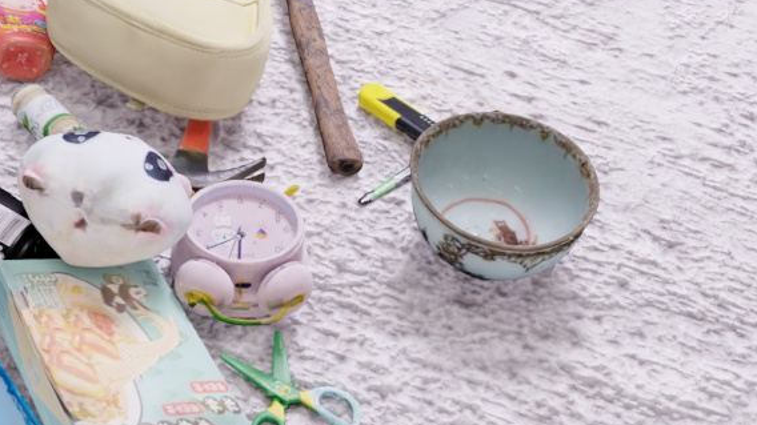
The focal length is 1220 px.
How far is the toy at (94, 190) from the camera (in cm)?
97.3
